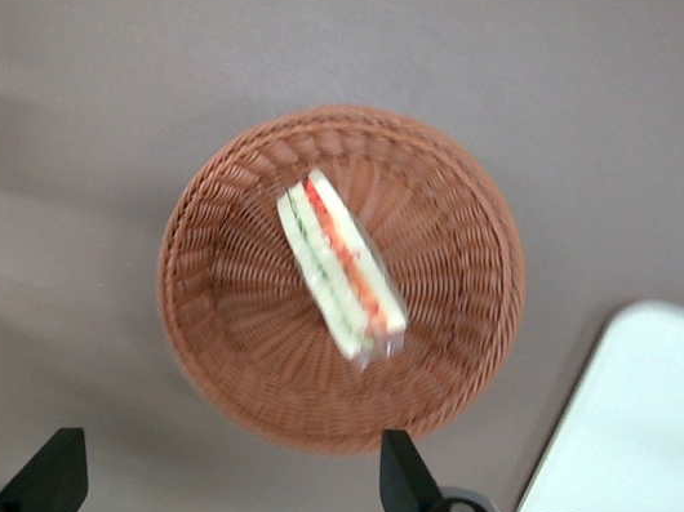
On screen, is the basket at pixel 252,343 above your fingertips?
Yep
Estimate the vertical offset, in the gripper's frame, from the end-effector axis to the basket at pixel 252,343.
Down by 0.061 metres
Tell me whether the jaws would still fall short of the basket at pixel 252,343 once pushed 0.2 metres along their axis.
Yep
